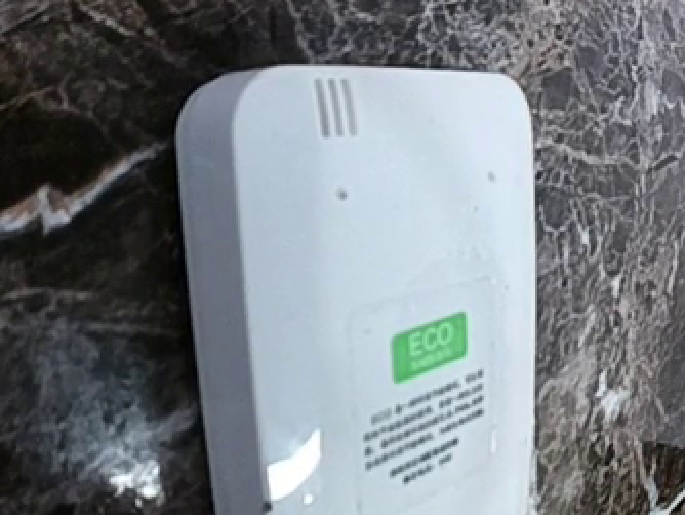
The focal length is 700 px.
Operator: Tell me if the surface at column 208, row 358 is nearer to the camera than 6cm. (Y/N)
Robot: N
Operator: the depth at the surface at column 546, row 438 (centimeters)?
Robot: 15cm
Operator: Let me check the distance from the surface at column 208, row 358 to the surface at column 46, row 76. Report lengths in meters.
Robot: 0.04m
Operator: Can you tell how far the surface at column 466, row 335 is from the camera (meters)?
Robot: 0.10m
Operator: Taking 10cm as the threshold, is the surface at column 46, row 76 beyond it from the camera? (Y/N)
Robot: N
